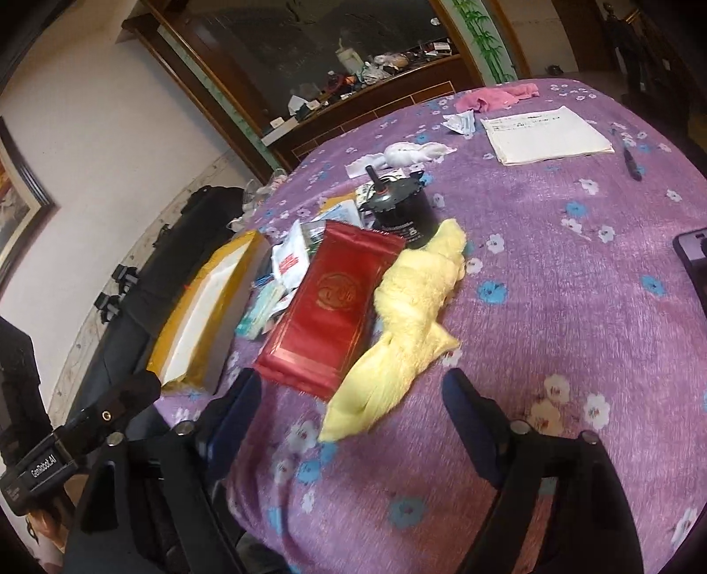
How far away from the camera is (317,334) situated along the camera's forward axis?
0.21 meters

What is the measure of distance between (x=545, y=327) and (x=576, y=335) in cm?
2.4

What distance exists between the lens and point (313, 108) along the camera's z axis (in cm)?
119.4

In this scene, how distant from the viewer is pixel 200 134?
1.50 metres

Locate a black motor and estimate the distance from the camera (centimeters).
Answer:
(397, 212), 23.8 centimeters

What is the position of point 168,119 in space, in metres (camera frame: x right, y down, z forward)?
(-1.284, -1.240, 1.264)

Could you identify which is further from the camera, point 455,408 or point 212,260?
point 212,260

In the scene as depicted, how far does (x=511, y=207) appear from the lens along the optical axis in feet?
0.74

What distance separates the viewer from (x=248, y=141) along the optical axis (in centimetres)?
157.0

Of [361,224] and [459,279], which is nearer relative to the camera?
[459,279]

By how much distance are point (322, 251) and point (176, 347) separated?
38.0 centimetres

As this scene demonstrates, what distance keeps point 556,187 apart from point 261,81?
1.79 meters

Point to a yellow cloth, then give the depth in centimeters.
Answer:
(407,318), 17.1 centimeters

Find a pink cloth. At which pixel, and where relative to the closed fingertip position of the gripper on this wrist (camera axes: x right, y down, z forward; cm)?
[494, 96], offset (29.5, -45.3, 26.2)

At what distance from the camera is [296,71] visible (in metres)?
1.15

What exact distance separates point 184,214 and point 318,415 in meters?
1.60

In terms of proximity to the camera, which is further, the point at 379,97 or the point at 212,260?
the point at 379,97

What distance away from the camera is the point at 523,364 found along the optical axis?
0.14 meters

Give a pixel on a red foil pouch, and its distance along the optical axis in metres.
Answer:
[331, 309], 0.221 metres

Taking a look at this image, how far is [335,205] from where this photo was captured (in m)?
0.35

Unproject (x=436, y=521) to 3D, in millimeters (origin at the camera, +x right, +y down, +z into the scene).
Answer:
(46, 123, 106)

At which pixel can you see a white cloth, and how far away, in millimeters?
[410,152], 359 millimeters

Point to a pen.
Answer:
(630, 160)
